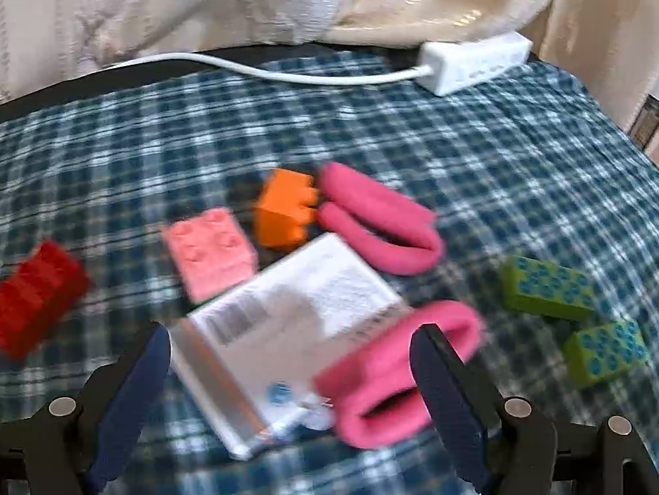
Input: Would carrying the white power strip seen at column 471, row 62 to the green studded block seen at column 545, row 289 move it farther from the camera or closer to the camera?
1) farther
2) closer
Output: 2)
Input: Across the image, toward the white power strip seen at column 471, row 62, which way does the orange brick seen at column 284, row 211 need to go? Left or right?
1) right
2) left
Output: 1)
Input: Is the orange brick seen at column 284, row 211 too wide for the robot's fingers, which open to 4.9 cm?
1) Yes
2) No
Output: 2)
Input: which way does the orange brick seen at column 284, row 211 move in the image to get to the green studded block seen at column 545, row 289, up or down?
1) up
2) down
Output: 2)
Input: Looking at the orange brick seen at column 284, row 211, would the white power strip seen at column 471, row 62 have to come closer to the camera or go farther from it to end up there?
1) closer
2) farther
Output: 1)
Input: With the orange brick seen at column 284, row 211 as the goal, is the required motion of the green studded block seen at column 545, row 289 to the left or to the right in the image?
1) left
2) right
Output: 1)
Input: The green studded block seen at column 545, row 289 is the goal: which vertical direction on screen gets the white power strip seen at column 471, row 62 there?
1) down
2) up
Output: 1)
